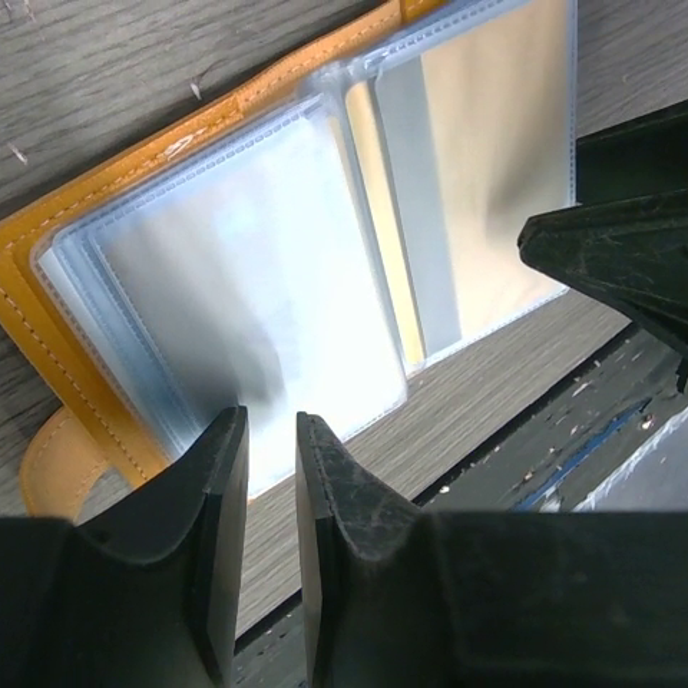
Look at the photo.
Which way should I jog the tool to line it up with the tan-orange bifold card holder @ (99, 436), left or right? left
